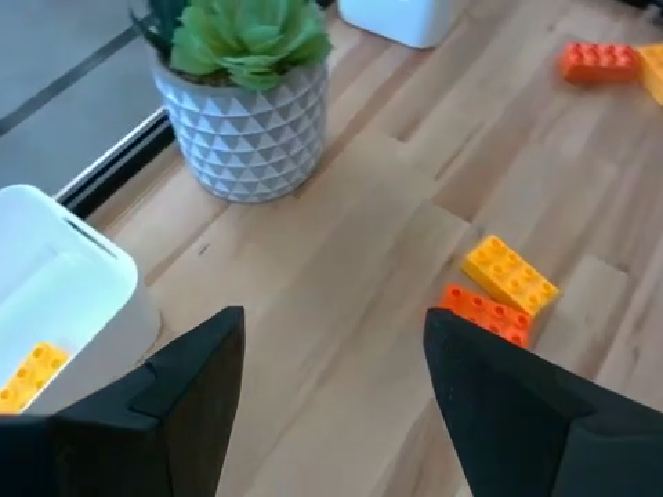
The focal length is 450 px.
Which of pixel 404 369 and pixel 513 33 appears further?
pixel 513 33

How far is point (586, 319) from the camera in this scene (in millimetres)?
347

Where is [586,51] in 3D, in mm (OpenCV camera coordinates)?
(257, -199, 469)

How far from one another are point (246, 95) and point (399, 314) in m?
0.192

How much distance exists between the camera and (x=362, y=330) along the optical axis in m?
0.338

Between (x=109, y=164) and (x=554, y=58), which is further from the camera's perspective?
(x=554, y=58)

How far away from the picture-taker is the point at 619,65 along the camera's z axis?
18.14 inches

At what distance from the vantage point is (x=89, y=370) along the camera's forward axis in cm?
26.4

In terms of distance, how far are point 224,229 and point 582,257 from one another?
295mm

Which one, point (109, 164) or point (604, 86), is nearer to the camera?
point (109, 164)

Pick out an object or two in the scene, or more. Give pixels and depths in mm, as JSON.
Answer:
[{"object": "yellow-orange block", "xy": [29, 376], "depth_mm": 289}]

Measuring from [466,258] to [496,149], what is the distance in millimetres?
135

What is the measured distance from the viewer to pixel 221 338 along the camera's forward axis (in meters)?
0.084

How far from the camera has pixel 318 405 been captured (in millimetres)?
310

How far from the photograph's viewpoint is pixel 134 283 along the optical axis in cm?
26.5

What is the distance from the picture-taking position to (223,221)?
38.3cm

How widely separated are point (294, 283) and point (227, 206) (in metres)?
0.097

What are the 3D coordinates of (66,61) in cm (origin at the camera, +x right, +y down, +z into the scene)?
(-111.9, -79.2, 181.4)
